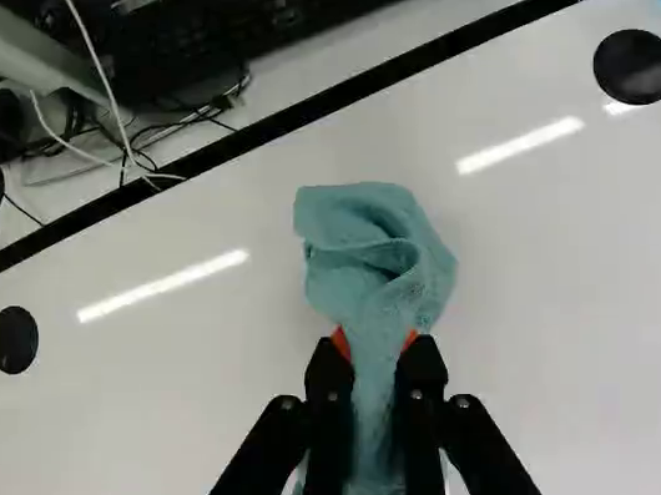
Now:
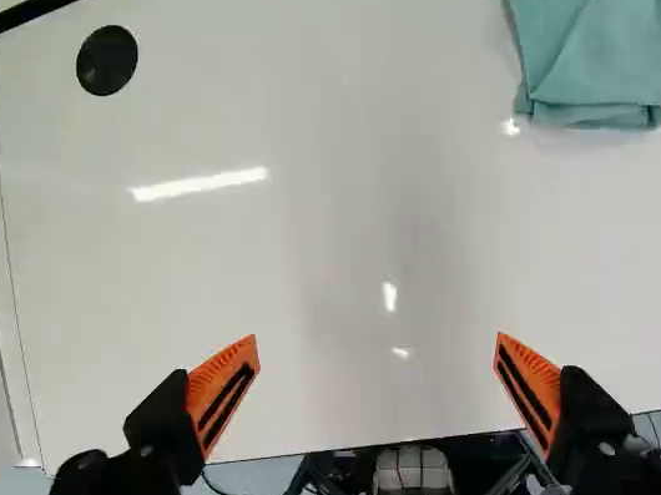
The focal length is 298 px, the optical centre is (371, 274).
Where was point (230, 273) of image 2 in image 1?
out of view
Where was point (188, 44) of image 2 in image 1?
[80, 318]
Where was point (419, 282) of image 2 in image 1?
out of view
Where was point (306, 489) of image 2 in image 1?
out of view
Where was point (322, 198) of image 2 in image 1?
[215, 455]
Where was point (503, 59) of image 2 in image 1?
hidden
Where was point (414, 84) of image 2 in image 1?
[282, 335]
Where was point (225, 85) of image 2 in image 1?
[115, 354]
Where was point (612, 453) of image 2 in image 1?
on the gripper
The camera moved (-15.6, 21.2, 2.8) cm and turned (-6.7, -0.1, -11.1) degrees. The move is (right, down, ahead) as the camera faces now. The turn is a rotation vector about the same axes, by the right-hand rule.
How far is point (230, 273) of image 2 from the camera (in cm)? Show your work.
Match in image 1: out of view, so can't triangulate
Estimated depth ≈ 33.9 cm
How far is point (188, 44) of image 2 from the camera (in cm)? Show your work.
Match in image 1: (80, 318)
Lens distortion: small
Corrected for the turn = (80, 318) rotated by (6.7, 0.1, 11.1) degrees = (81, 227)
Disparity in y = 227 - 44 = 183 px
Pixels from centre = 227 - 274 = -47 px
Depth = (focal length * move down - pixels from centre * move ahead) / disparity = (298 * 21.2 - (-47) * 2.8) / 183 = (6317.6 - (-131.6)) / 183 = 6449.2 / 183 = 35.2 cm
